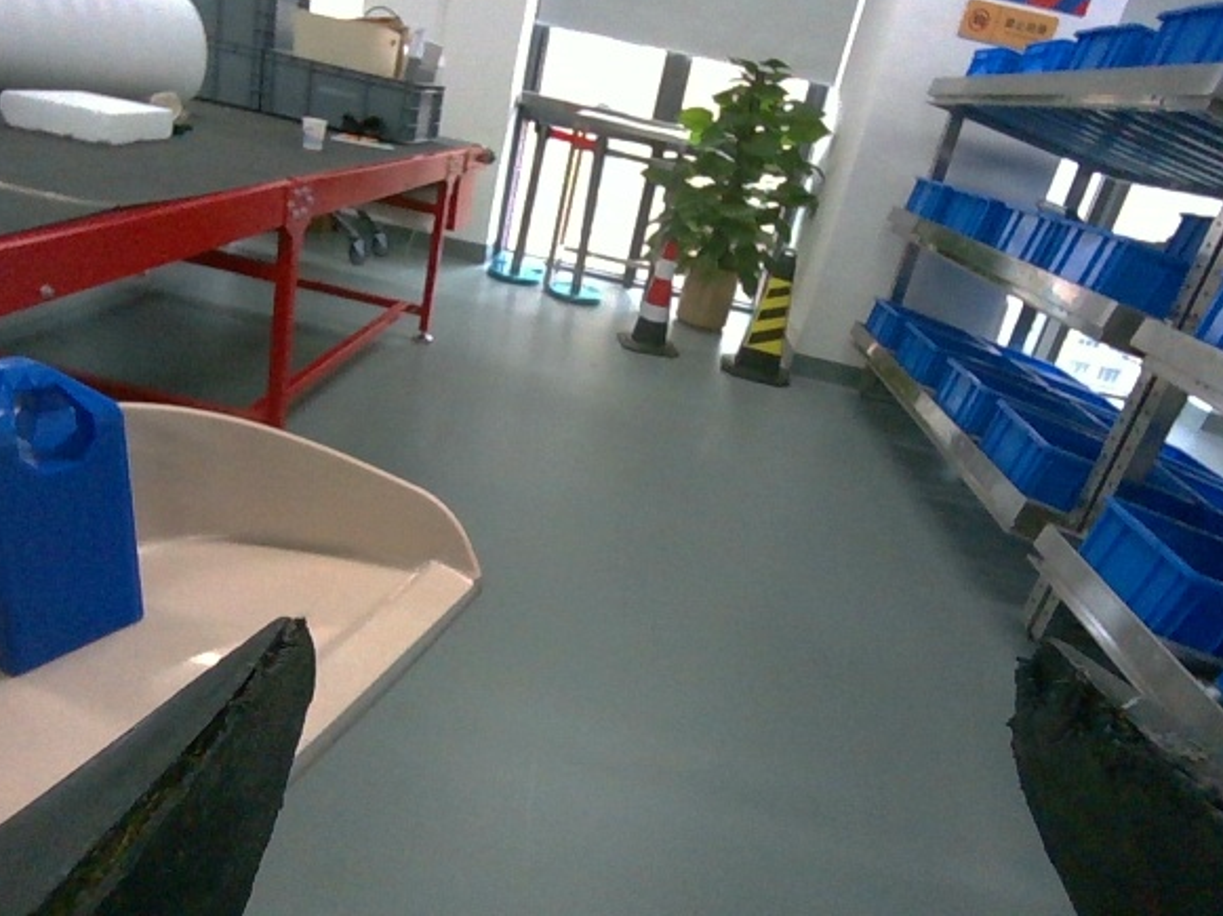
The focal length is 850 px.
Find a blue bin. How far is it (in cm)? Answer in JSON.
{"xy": [17, 447], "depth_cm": 25.9}
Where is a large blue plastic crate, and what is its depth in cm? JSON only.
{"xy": [1177, 573], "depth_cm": 171.4}
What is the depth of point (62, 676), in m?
0.271
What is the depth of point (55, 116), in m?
1.875
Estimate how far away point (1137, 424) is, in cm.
208.7
